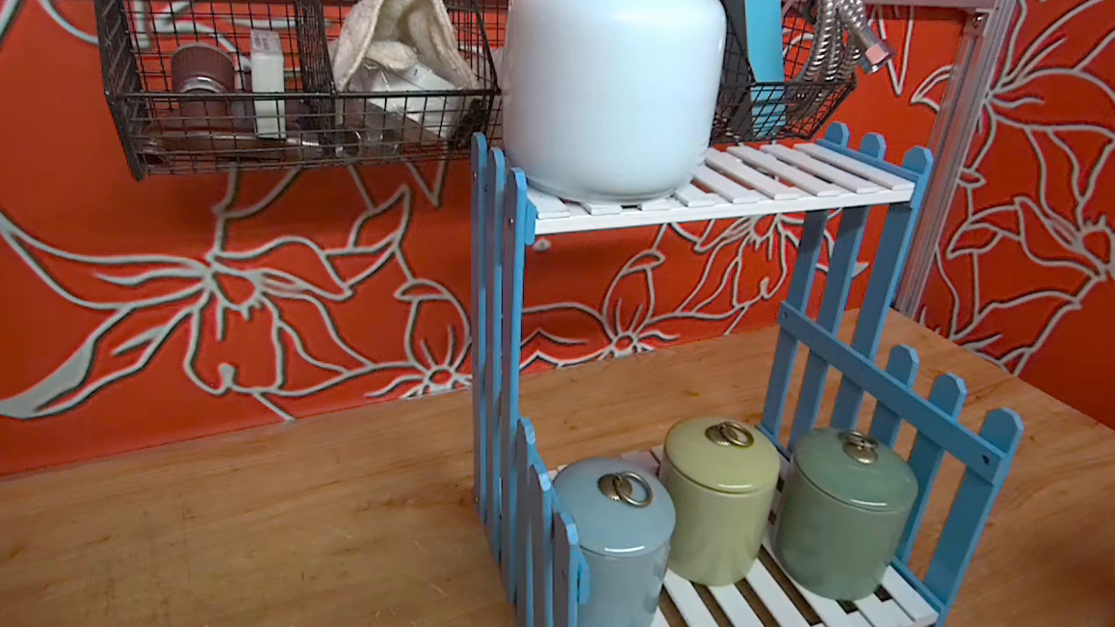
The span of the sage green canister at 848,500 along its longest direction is 11 cm.
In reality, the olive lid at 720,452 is 5 cm wide.
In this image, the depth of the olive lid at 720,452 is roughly 45 cm.
